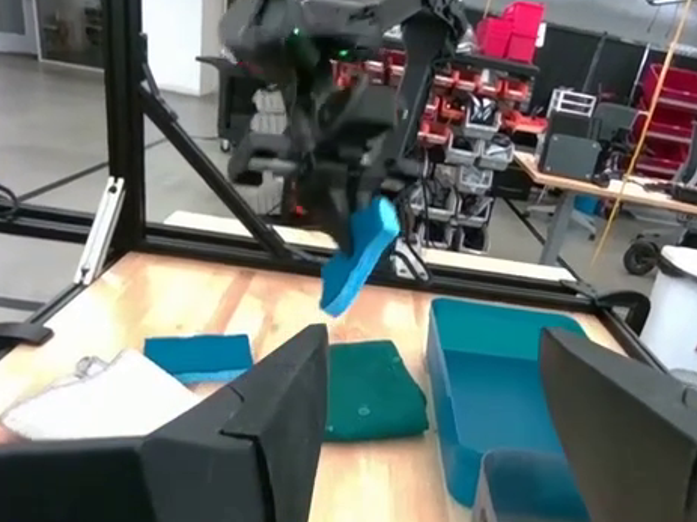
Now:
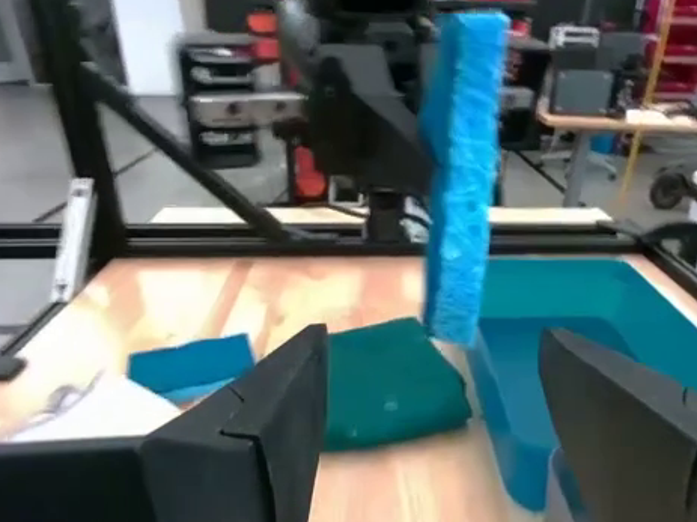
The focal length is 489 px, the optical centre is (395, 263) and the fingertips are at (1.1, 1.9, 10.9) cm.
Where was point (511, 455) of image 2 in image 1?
[454, 463]
